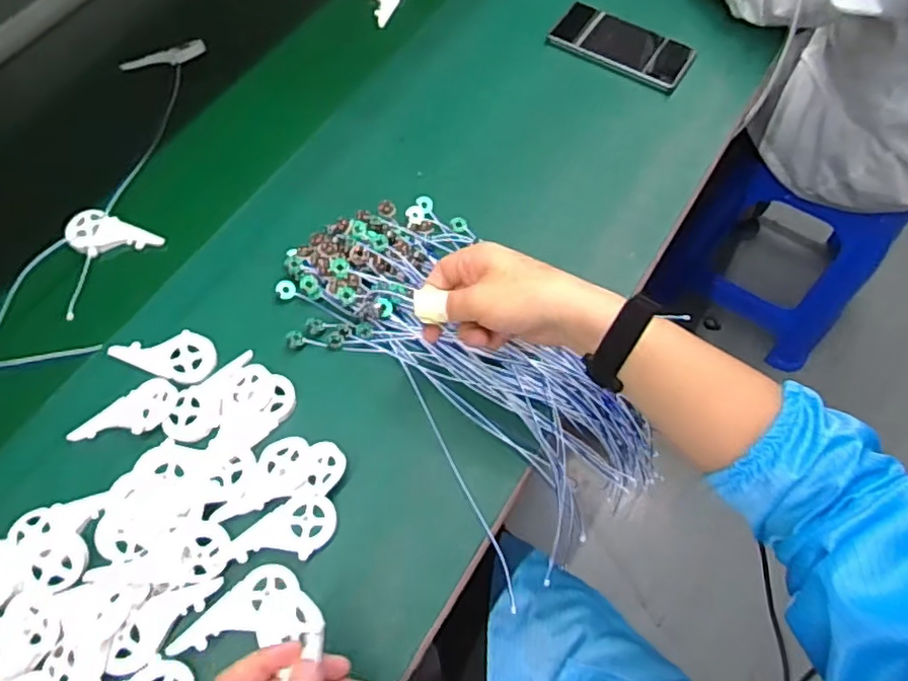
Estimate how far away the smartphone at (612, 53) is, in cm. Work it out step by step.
Edge pixels: (560, 19), (686, 72)
True size across the view ~ 16.5 cm
Apparent size = sqrt((686 - 560)**2 + (72 - 19)**2) = 137 px
Focal length ~ 630 px
Distance from the camera = focal length * true size / apparent size = 630 * 16.5 / 137 = 75.9 cm
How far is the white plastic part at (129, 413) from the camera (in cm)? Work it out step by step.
Edge pixels: (71, 441), (167, 381)
True size across the view ~ 9.8 cm
Apparent size = sqrt((167 - 71)**2 + (441 - 381)**2) = 113 px
Distance from the camera = focal length * true size / apparent size = 630 * 9.8 / 113 = 54.6 cm
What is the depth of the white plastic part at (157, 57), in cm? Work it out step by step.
Edge pixels: (122, 71), (205, 44)
True size across the view ~ 10.4 cm
Apparent size = sqrt((205 - 122)**2 + (71 - 44)**2) = 87 px
Distance from the camera = focal length * true size / apparent size = 630 * 10.4 / 87 = 75.3 cm
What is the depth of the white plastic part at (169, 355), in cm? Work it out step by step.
Edge pixels: (109, 346), (205, 378)
True size across the view ~ 9.2 cm
Apparent size = sqrt((205 - 109)**2 + (378 - 346)**2) = 101 px
Distance from the camera = focal length * true size / apparent size = 630 * 9.2 / 101 = 57.4 cm
